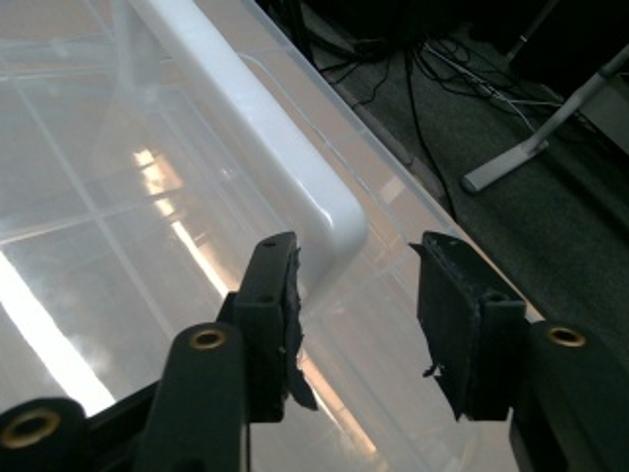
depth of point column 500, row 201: 1.45 m
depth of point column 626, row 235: 1.54 m
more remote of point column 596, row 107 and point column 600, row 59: point column 600, row 59
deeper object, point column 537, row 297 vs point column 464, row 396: point column 537, row 297
